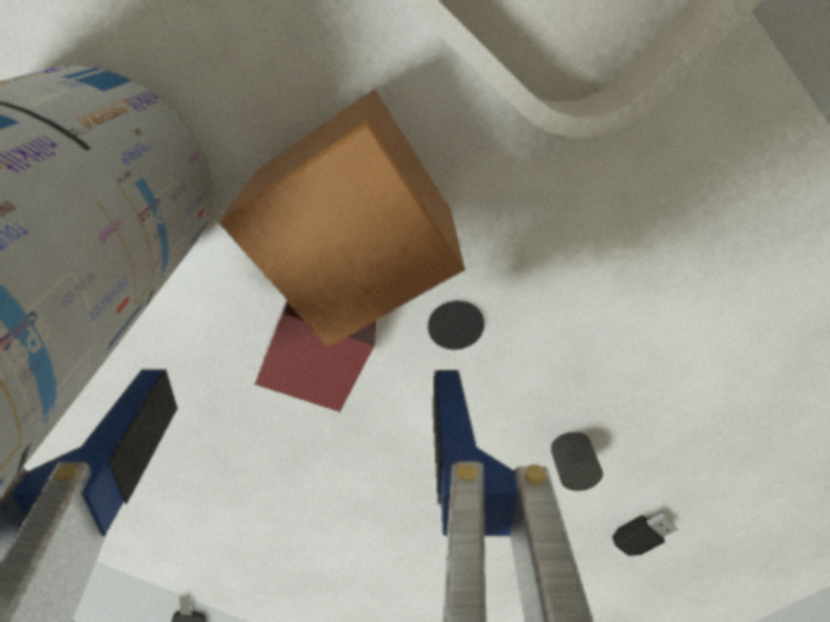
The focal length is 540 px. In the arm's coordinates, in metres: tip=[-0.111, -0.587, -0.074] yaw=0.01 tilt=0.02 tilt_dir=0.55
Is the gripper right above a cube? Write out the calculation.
Cube: pixel (313, 362)
Going straight down, the gripper lands at: (313, 344)
Offset right in the picture ≈ -0.001 m
Offset up in the picture ≈ -0.007 m
Picture right, in the arm's axes = (cos(yaw), sin(yaw)) = (cos(0.01), sin(0.01)) = (1.000, 0.010)
Picture up, in the arm's axes = (-sin(yaw), cos(yaw)) = (-0.010, 1.000)
Move = offset right × picture right + offset up × picture up = -0.001 × (1.000, 0.010) + (-0.007) × (-0.010, 1.000) = (-0.001, -0.007) m
Target = tip + move = (-0.111, -0.587) + (-0.001, -0.007) = (-0.112, -0.594) m
Distance to move = √((-0.001)² + (-0.007)²) = 0.007 m
Lined up (within 0.02 m)? 0.007 < 0.02, so yes
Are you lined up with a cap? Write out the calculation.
Cap: pixel (576, 462)
Going straight down, the gripper lands at: (313, 344)
Offset right in the picture ≈ 0.103 m
Offset up in the picture ≈ -0.071 m
Picture right, in the arm's axes = (cos(yaw), sin(yaw)) = (cos(0.01), sin(0.01)) = (1.000, 0.010)
Picture up, in the arm's axes = (-sin(yaw), cos(yaw)) = (-0.010, 1.000)
Move = offset right × picture right + offset up × picture up = 0.103 × (1.000, 0.010) + (-0.071) × (-0.010, 1.000) = (0.104, -0.070) m
Target = tip + move = (-0.111, -0.587) + (0.104, -0.070) = (-0.007, -0.657) m
Distance to move = √(0.104² + (-0.070)²) = 0.125 m
Lined up (within 0.02 m)? 0.125 ≥ 0.02, so no
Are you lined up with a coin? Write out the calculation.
Coin: pixel (456, 324)
Going straight down, the gripper lands at: (313, 344)
Offset right in the picture ≈ 0.050 m
Offset up in the picture ≈ -0.011 m (measured in the arm's xy plane; from this camera angle, the point appears above the landing spot)
Picture right, in the arm's axes = (cos(yaw), sin(yaw)) = (cos(0.01), sin(0.01)) = (1.000, 0.010)
Picture up, in the arm's axes = (-sin(yaw), cos(yaw)) = (-0.010, 1.000)
Move = offset right × picture right + offset up × picture up = 0.050 × (1.000, 0.010) + (-0.011) × (-0.010, 1.000) = (0.050, -0.010) m
Target = tip + move = (-0.111, -0.587) + (0.050, -0.010) = (-0.061, -0.597) m
Distance to move = √(0.050² + (-0.010)²) = 0.051 m
Lined up (within 0.02 m)? 0.051 ≥ 0.02, so no
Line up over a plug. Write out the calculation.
Plug: pixel (642, 533)
Going straight down, the gripper lands at: (313, 344)
Offset right in the picture ≈ 0.151 m
Offset up in the picture ≈ -0.134 m
Picture right, in the arm's axes = (cos(yaw), sin(yaw)) = (cos(0.01), sin(0.01)) = (1.000, 0.010)
Picture up, in the arm's axes = (-sin(yaw), cos(yaw)) = (-0.010, 1.000)
Move = offset right × picture right + offset up × picture up = 0.151 × (1.000, 0.010) + (-0.134) × (-0.010, 1.000) = (0.152, -0.132) m
Target = tip + move = (-0.111, -0.587) + (0.152, -0.132) = (0.041, -0.719) m
Distance to move = √(0.152² + (-0.132)²) = 0.201 m
Lined up to begin with (within 0.02 m)? 0.201 ≥ 0.02, so no
